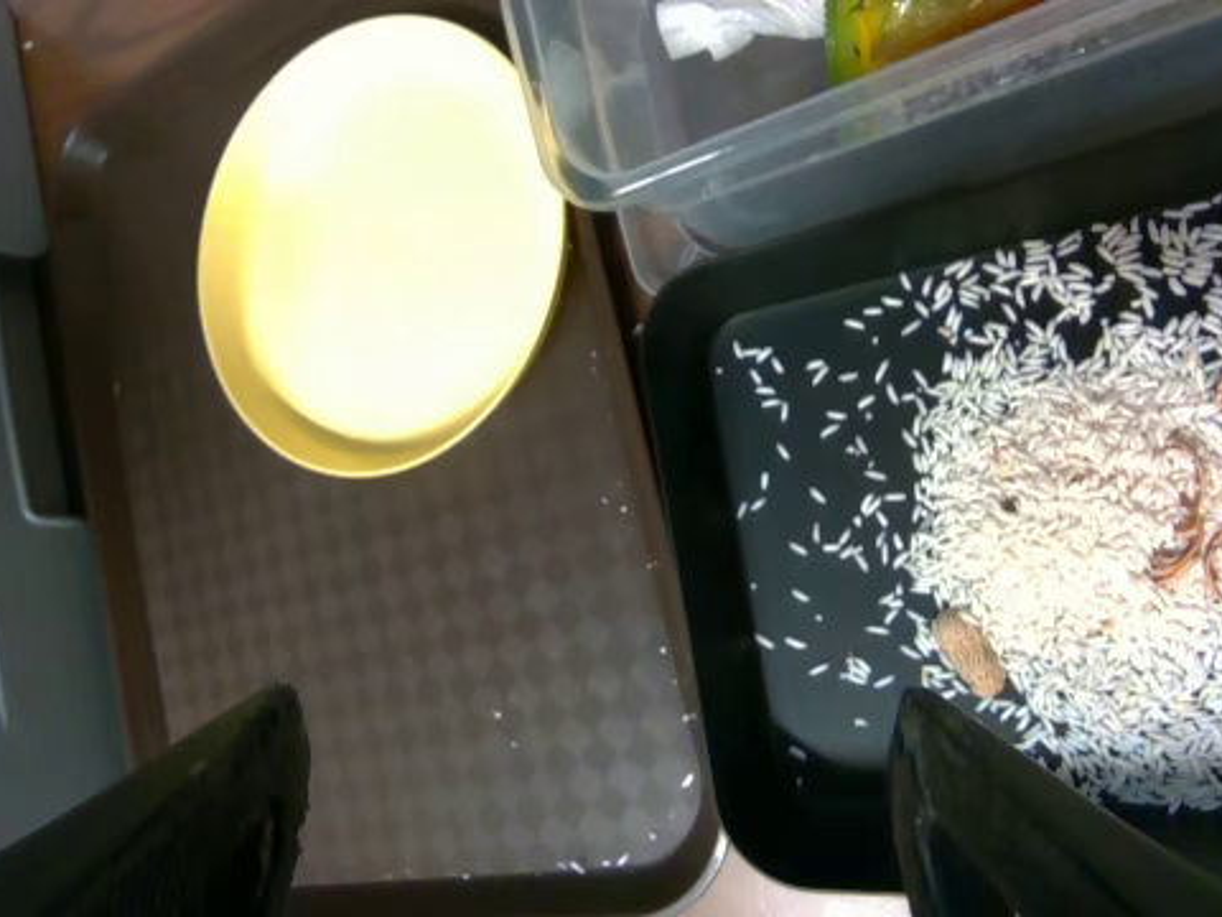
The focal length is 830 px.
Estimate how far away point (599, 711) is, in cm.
30.5
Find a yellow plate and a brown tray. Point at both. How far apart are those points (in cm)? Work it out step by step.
Yellow plate: pixel (383, 230), depth ≈ 35.0 cm
Brown tray: pixel (451, 594), depth ≈ 33.5 cm
Difference in the image plane ≈ 15.5 cm
Depth difference = 35.0 − 33.5 = 1.5 cm
Total distance = √(difference in the image plane² + depth difference²) = √(15.5² + 1.5²) = 15.6 cm
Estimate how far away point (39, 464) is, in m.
0.422
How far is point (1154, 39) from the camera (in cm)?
16.9
